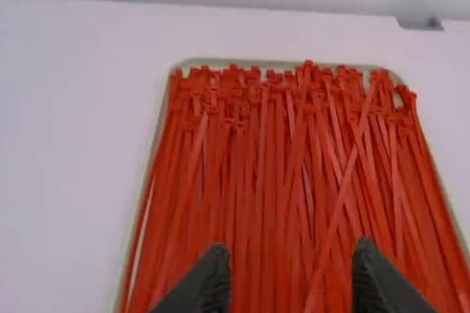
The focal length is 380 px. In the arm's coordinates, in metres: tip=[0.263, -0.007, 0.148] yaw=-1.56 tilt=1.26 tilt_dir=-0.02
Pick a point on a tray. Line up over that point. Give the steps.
Tray: at (190, 65)
Going straight down, the gripper lands: below the image
Gap right in the image ≈ -0.097 m
Gap up in the image ≈ 0.300 m
Image right, in the arm's axes = (cos(yaw), sin(yaw)) = (cos(-1.56), sin(-1.56)) = (0.011, -1.000)
Image up, in the arm's axes = (-sin(yaw), cos(yaw)) = (1.000, 0.011)
Move = gap right · image right + gap up · image up = -0.097 · (0.011, -1.000) + 0.300 · (1.000, 0.011) = (0.299, 0.100) m
New position = tip + move = (0.263, -0.007) + (0.299, 0.100) = (0.562, 0.093) m
Length of the move = √(0.299² + 0.100²) = 0.315 m
Lined up before the move (within 0.02 m)? 0.315 ≥ 0.02, so no
